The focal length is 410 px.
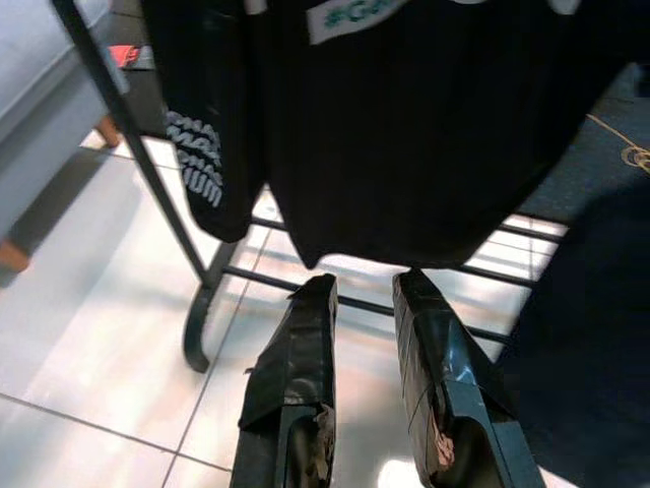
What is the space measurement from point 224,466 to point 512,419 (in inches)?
26.87

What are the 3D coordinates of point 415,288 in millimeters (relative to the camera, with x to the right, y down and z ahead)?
(20, 11, 90)

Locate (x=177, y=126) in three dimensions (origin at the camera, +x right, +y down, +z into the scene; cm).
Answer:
(-9.2, -7.1, 25.6)

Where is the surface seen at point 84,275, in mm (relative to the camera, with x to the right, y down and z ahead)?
(-477, 70, 811)

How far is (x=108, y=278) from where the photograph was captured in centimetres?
80.6

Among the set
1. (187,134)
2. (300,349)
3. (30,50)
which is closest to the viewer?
(300,349)

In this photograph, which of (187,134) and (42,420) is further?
(42,420)

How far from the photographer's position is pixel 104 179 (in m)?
0.941

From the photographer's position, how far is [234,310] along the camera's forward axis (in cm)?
76.9

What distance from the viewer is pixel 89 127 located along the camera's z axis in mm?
812

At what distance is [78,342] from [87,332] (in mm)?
21

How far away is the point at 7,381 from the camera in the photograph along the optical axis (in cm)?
70.7

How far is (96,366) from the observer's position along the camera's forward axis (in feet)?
2.353

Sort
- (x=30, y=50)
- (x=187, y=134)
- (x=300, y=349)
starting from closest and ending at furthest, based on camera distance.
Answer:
(x=300, y=349) < (x=187, y=134) < (x=30, y=50)

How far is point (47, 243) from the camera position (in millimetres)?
849

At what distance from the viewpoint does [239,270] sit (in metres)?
0.661

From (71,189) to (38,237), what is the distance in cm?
13.0

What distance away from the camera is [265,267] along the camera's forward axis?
81.2cm

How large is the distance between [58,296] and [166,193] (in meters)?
0.479

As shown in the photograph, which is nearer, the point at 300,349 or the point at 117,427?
the point at 300,349

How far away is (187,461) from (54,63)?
0.669 metres

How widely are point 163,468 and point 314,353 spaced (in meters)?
0.701
